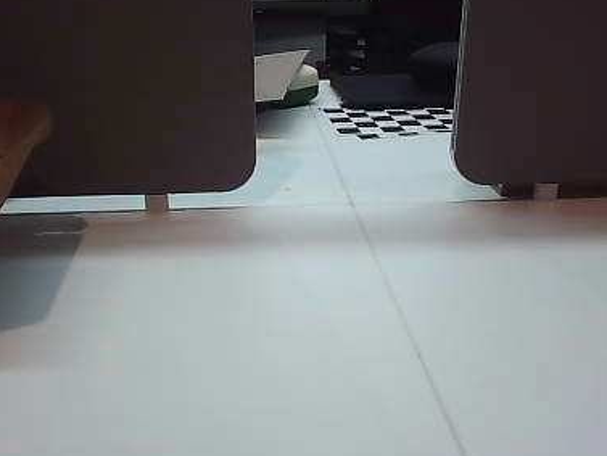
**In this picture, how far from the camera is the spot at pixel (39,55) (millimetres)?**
662

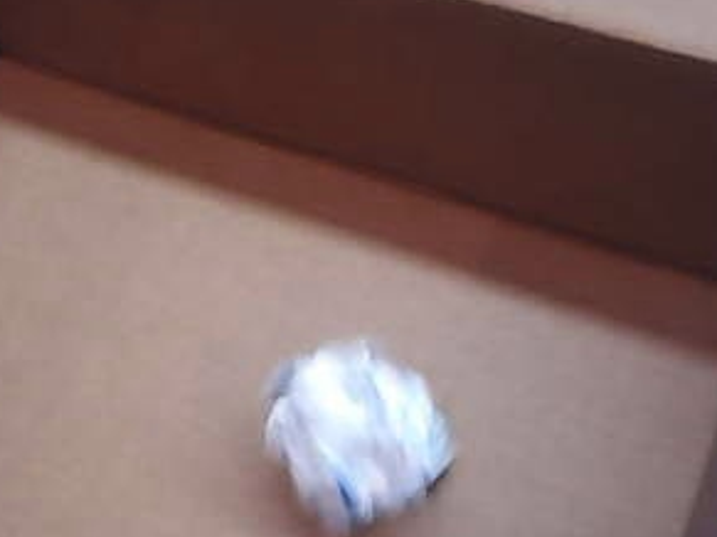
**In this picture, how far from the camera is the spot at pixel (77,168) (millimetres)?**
267

